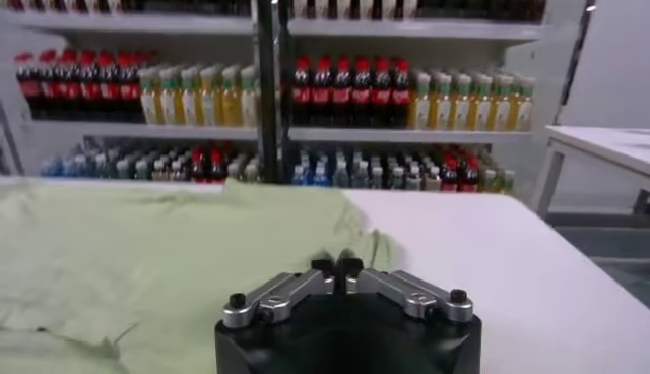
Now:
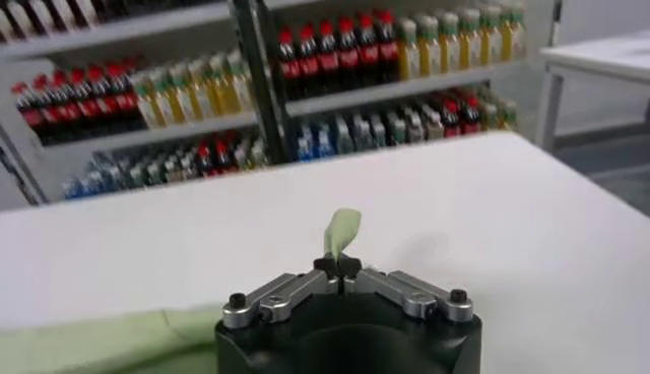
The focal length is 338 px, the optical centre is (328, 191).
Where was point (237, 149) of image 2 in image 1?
[231, 162]
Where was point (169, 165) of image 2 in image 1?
[158, 164]
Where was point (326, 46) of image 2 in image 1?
[340, 79]
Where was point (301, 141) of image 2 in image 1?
[297, 167]
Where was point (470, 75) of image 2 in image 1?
[474, 137]
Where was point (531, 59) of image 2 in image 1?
[535, 132]
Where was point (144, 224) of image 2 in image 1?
[109, 219]
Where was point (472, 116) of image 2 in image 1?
[471, 176]
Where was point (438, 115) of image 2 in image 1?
[437, 168]
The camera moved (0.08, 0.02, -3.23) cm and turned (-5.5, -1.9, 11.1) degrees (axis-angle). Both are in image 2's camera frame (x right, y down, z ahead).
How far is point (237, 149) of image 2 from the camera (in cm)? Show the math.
Match in image 1: (231, 162)
Lens distortion: small
Without the rotation = (231, 162) rotated by (5.5, 1.9, -11.1) degrees = (235, 148)
Shift in x = 235 - 237 = -2 px, too small to triangulate
Estimated depth ~ 135.5 cm
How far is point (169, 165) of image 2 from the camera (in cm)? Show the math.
Match in image 1: (158, 164)
Lens distortion: small
Without the rotation = (158, 164) rotated by (5.5, 1.9, -11.1) degrees = (165, 164)
Shift in x = 165 - 169 = -4 px, too small to triangulate
Estimated depth ~ 133.0 cm
